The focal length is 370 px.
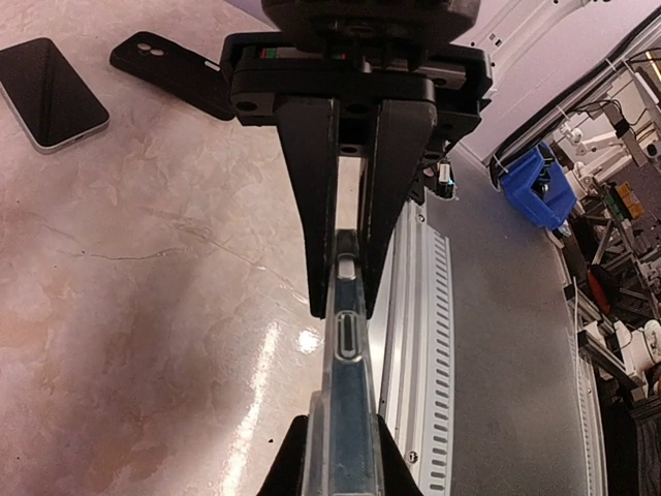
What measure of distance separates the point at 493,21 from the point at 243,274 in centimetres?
39.1

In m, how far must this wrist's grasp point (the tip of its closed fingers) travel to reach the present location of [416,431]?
0.21

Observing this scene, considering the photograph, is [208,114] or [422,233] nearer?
[208,114]

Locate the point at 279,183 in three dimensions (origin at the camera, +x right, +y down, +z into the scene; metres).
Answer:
(-0.049, -0.060, 0.332)

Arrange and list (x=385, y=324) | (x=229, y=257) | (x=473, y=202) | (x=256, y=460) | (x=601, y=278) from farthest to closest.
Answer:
(x=601, y=278), (x=473, y=202), (x=385, y=324), (x=229, y=257), (x=256, y=460)

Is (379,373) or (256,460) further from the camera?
(379,373)

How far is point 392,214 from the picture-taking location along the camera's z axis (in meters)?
0.12

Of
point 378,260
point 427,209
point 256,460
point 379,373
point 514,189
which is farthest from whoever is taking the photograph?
point 514,189

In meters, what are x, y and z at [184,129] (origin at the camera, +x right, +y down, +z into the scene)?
(-0.133, -0.107, 0.299)

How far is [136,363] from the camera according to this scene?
18.5 centimetres

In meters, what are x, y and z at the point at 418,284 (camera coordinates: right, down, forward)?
(0.090, 0.037, 0.369)

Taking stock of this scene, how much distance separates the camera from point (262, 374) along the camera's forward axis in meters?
0.23

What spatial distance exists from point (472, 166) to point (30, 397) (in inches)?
28.34

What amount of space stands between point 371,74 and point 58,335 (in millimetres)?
206

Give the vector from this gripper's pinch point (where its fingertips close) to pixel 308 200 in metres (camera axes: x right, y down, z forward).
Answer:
(-0.009, -0.066, 0.023)

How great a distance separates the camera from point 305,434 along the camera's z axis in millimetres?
77

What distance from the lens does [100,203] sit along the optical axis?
219 mm

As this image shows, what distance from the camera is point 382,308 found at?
322 mm

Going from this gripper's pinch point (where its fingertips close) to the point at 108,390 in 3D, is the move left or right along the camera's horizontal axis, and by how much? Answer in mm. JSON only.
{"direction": "left", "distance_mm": 125}

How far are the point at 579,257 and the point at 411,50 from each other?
3.77 metres

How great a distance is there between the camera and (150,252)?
226mm

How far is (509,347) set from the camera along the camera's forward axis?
0.41 m

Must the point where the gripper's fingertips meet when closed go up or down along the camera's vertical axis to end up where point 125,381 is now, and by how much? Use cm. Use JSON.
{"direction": "down", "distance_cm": 2.5}

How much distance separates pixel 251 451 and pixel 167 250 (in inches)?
5.62

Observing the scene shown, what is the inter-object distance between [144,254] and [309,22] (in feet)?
0.63

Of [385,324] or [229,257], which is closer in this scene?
[229,257]

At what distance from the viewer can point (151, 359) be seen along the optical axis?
7.53 inches
